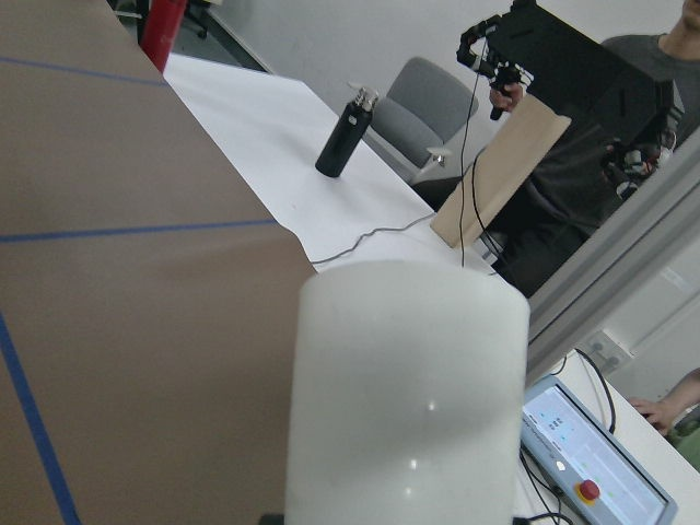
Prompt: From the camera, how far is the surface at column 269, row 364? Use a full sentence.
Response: The surface at column 269, row 364 lies at roughly 57 centimetres from the camera.

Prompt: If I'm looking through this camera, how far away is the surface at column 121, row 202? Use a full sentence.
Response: The distance between the camera and the surface at column 121, row 202 comes out to 66 centimetres.

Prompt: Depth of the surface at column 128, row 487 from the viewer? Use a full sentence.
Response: The camera is separated from the surface at column 128, row 487 by 41 centimetres.

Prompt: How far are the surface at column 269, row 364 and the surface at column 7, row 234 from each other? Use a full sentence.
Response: In the real scene, the surface at column 269, row 364 and the surface at column 7, row 234 are separated by 31 centimetres, point to point.

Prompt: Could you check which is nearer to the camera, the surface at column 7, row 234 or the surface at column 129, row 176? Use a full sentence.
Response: In the depth comparison of the surface at column 7, row 234 and the surface at column 129, row 176, the closer one is the surface at column 7, row 234.

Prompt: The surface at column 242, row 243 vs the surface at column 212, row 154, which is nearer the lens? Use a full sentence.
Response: Comparing how far the surface at column 242, row 243 and the surface at column 212, row 154 are from the camera, the nearer is the surface at column 242, row 243.

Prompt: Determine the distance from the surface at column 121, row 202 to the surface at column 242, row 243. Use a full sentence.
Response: The distance from the surface at column 121, row 202 to the surface at column 242, row 243 is 16 centimetres.

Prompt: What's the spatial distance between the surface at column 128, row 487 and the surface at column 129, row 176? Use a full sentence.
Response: A string stretched from the surface at column 128, row 487 to the surface at column 129, row 176 would measure 44 centimetres.

